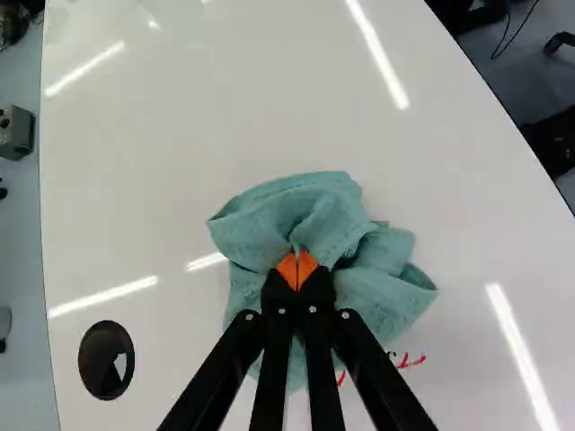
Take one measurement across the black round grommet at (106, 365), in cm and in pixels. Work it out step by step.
Real size: about 8.6 cm
Edges: (106, 321), (106, 400)
Apparent size = 400 - 321 = 79 px
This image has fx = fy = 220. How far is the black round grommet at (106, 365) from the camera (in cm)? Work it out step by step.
Distance = focal length * real size / apparent size = 220 * 8.6 / 79 = 23.9 cm
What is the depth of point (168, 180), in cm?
26.3
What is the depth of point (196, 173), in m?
0.258
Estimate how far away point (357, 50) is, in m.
0.248
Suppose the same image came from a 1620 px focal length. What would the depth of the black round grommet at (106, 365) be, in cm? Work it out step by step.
Distance = focal length * real size / apparent size = 1620 * 8.6 / 79 = 176.4 cm
